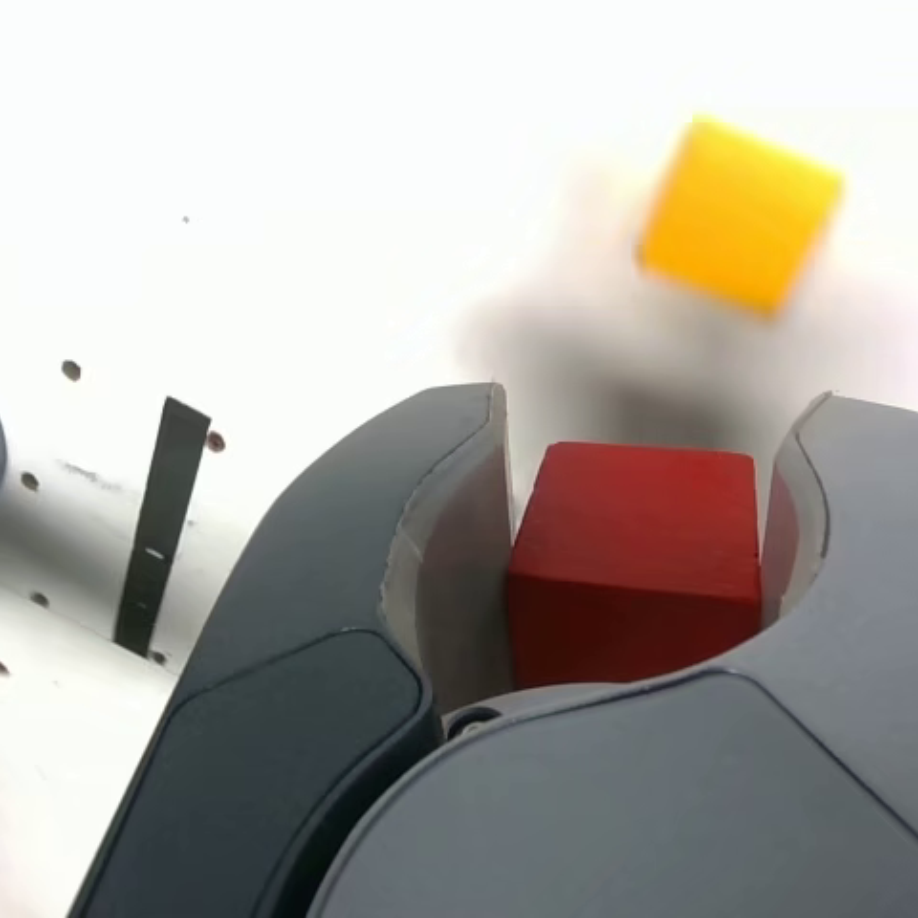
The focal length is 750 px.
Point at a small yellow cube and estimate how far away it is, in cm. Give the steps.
Position in the image: (741, 215)
Opposite edges: (661, 188), (810, 249)
Size in pixels = sqrt((810 - 661)**2 + (249 - 188)**2) = 161 px
Actual size ~ 4.1 cm
Depth = focal length * actual size / size in pixels = 750 * 4.1 / 161 = 19.1 cm
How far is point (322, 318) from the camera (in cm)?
26.6
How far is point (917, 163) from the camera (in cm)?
20.8
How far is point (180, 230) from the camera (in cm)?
26.2
